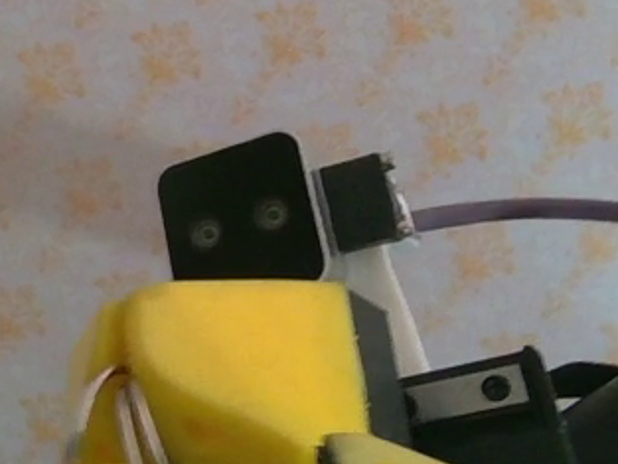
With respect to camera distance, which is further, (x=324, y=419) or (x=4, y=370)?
(x=4, y=370)

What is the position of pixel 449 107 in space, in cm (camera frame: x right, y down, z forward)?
(10.5, -9.5, 60.0)

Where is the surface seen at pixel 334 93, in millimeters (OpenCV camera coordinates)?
(19, -106, 594)

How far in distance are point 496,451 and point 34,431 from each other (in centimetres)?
55.8

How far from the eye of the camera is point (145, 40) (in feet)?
1.901

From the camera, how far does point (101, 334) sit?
103 mm

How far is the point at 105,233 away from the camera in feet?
1.998

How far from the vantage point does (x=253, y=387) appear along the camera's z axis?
0.104 m

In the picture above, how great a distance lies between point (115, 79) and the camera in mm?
585

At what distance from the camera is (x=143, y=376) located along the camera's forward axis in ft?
0.325

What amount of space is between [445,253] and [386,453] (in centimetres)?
54.6

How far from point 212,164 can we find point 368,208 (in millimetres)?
42

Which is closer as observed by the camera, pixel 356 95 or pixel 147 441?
pixel 147 441

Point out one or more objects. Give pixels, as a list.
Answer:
- keyring [127, 427]

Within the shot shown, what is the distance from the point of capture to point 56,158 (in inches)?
23.43

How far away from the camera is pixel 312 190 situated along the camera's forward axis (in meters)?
0.200

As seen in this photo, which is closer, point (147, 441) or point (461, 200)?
point (147, 441)

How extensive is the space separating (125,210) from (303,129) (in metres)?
0.154
